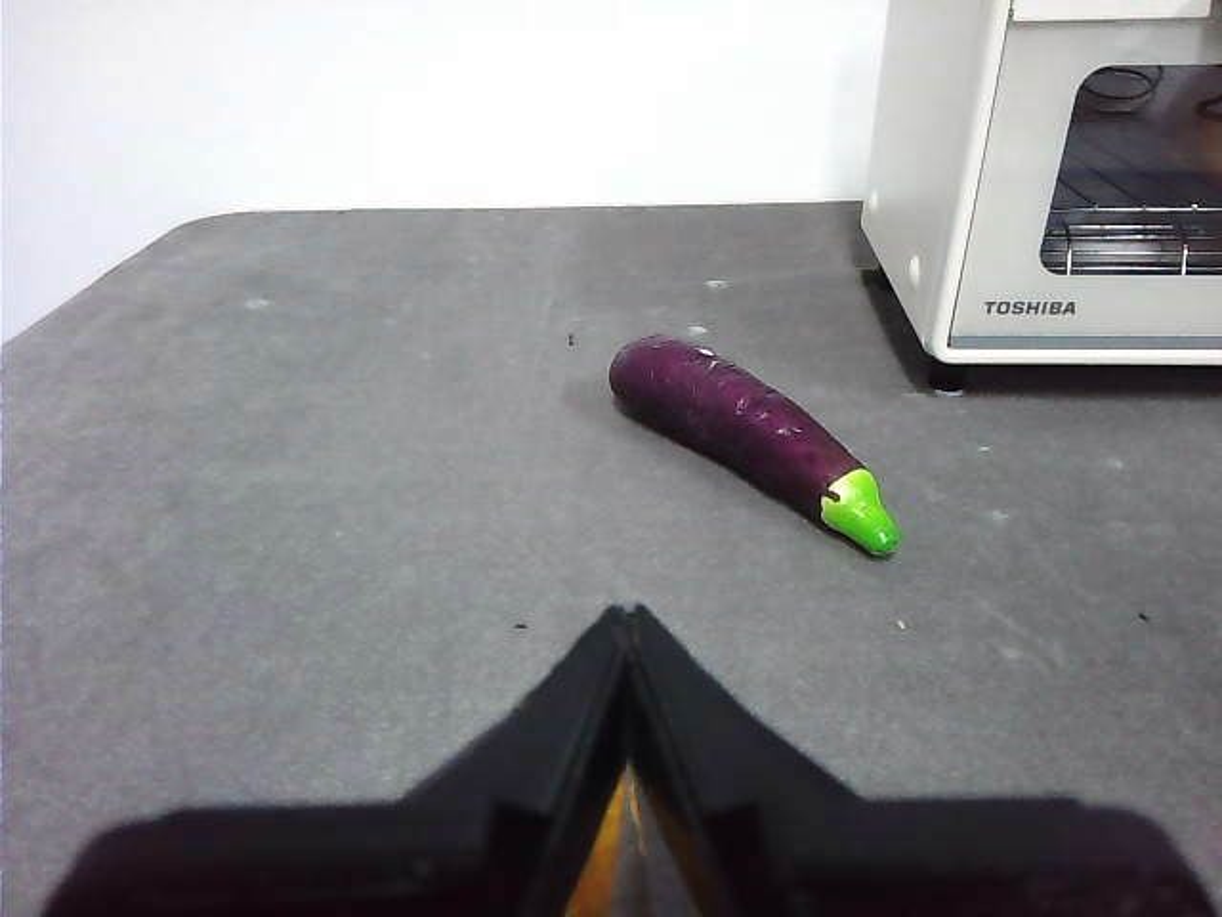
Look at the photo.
Input: Is the eggplant at pixel (736, 413) narrow enough to fit between gripper fingers that open to 90 millimeters? Answer yes or no.
Output: Yes.
Input: Which way along the image's horizontal axis does the eggplant at pixel (736, 413) need to go to meet the oven at pixel (955, 191)? Reply with left or right.
Output: Right.
Input: The oven at pixel (955, 191) remains still. In the picture, must the eggplant at pixel (736, 413) travel down or up to get to it?
Output: Up.
